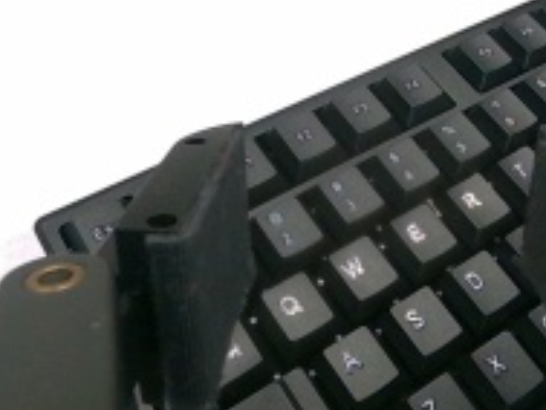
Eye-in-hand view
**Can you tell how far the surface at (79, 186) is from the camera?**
Looks like 7 inches.

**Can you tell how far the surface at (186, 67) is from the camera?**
Looks like 8 inches.

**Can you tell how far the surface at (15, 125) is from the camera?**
Looks like 8 inches.

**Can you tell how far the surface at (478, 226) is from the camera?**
Looks like 6 inches.

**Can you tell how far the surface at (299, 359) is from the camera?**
Looks like 6 inches.

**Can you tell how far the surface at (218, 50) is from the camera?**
Looks like 9 inches.

